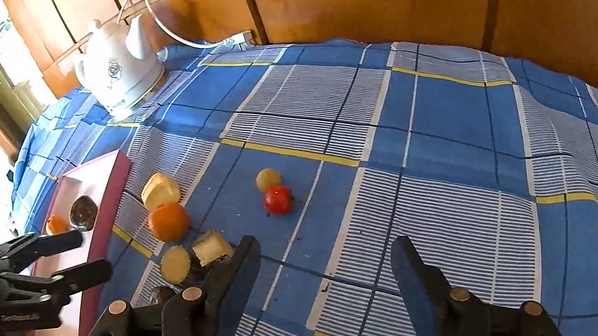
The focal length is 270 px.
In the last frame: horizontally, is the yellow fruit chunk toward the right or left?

left

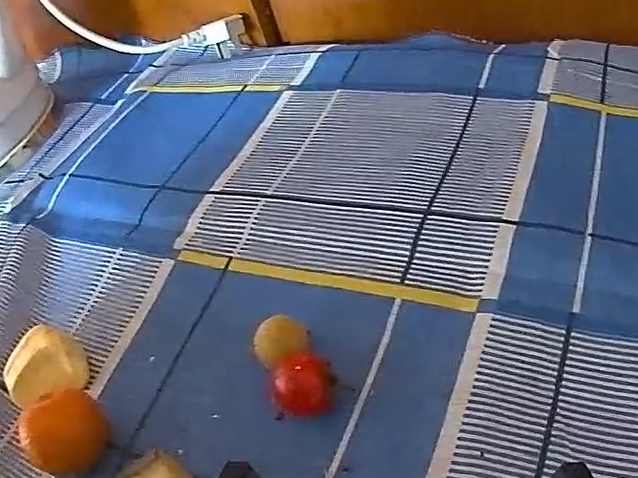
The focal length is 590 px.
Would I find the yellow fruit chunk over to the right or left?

left

